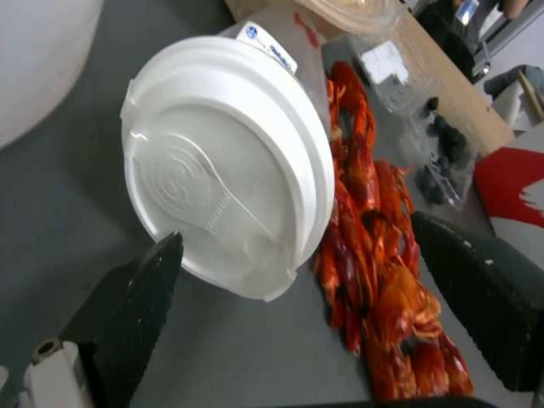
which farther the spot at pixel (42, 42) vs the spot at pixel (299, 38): The spot at pixel (299, 38).
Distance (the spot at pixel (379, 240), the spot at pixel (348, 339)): 6 cm.
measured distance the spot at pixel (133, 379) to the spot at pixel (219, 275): 5 cm.
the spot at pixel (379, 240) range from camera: 19 cm.
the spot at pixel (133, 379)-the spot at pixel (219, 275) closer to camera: The spot at pixel (133, 379).
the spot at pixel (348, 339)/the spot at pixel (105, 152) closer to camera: The spot at pixel (105, 152).
